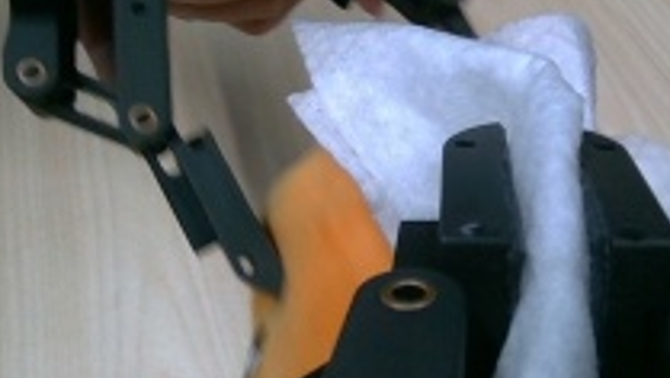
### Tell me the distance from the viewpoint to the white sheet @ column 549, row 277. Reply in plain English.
Around 7.9cm.

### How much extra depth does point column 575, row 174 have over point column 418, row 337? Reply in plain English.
by 2.6cm

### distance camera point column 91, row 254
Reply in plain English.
The camera is 26.5cm from point column 91, row 254.

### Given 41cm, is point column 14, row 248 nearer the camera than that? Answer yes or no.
yes

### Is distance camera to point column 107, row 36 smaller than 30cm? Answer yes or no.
yes

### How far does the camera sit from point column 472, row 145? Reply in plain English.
Close to 9.4cm.

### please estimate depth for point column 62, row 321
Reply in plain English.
Depth: 25.1cm.

